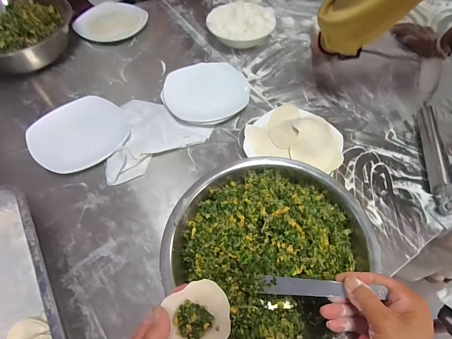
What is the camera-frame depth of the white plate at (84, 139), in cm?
56.5
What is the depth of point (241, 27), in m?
0.711
